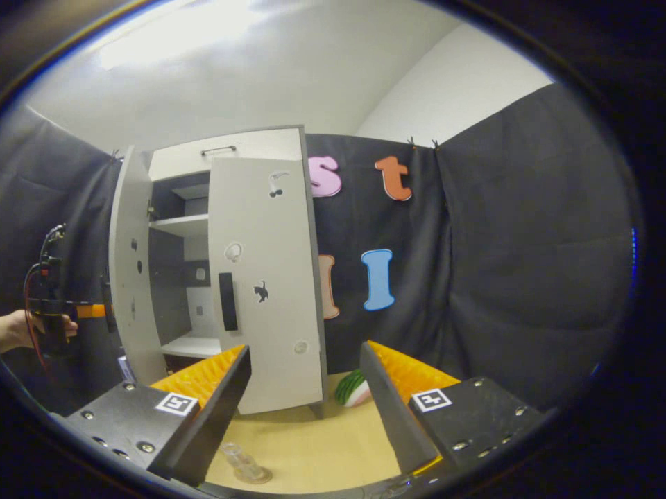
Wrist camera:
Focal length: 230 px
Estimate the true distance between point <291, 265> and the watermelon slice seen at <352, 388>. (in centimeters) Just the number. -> 59.1
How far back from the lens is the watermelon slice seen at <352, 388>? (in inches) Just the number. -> 26.8
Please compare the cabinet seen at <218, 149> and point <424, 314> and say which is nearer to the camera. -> cabinet seen at <218, 149>
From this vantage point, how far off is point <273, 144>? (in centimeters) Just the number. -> 59.5
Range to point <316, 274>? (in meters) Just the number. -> 0.568
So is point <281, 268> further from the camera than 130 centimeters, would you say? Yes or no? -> No
